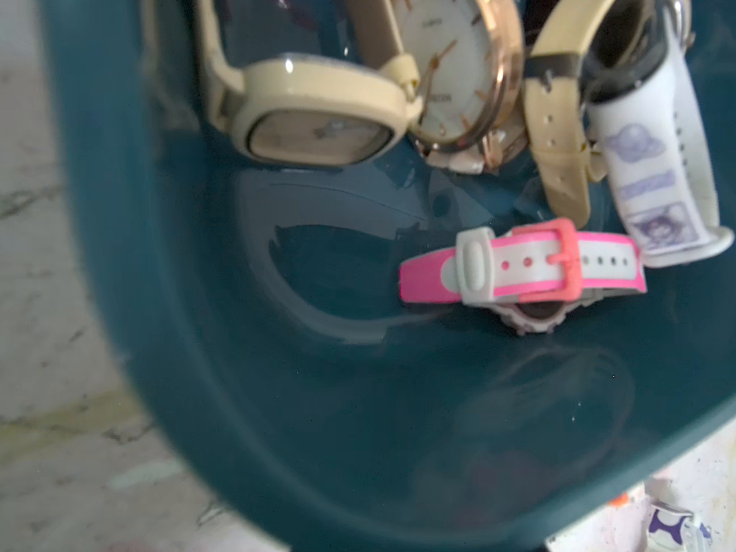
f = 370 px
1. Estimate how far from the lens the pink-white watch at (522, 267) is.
87mm
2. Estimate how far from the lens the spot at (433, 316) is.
114mm
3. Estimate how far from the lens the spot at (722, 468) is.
219mm
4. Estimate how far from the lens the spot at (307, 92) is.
64mm
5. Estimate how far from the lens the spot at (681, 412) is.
78mm
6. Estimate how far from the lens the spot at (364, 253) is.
106mm
